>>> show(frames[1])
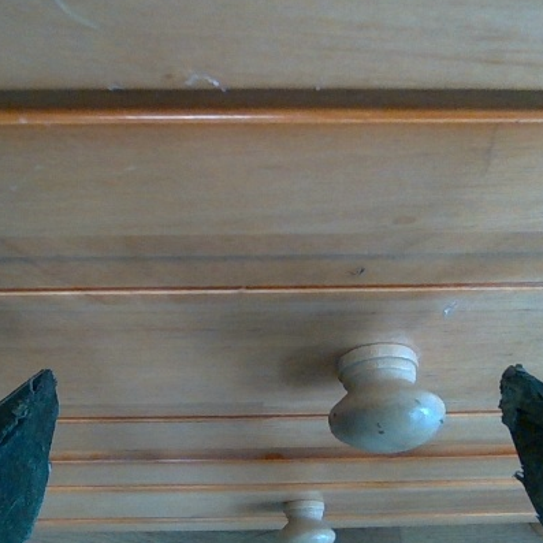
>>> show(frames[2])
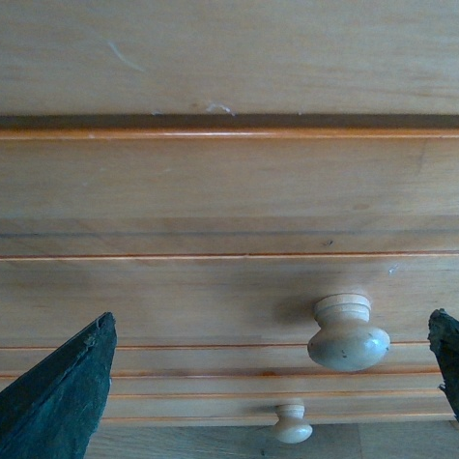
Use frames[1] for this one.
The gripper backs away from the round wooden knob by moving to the left.
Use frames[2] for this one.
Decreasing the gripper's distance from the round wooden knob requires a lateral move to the right.
